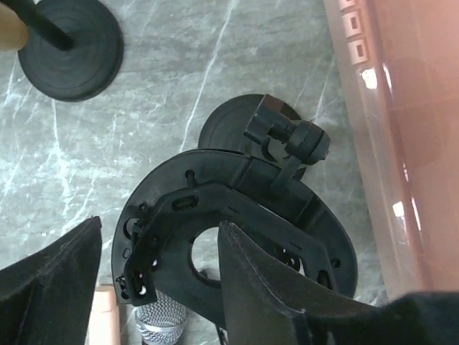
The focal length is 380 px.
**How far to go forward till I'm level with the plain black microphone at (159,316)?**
The plain black microphone at (159,316) is 2.1 in ahead.

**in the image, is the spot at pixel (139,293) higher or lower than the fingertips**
The spot at pixel (139,293) is lower in the image.

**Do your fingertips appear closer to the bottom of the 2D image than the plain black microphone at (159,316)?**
No.

